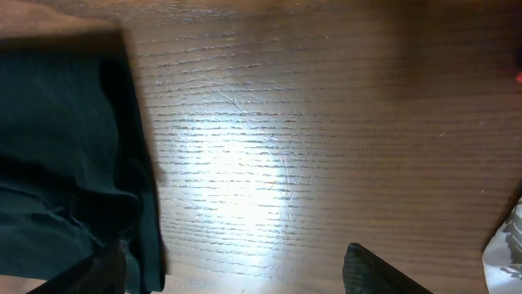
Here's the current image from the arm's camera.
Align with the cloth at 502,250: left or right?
Right.

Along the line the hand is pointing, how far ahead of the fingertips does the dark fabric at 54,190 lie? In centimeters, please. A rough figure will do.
Approximately 7 centimeters.

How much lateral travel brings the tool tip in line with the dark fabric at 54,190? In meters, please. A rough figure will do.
0.11 meters left.

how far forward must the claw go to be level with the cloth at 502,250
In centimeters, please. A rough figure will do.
Approximately 5 centimeters.

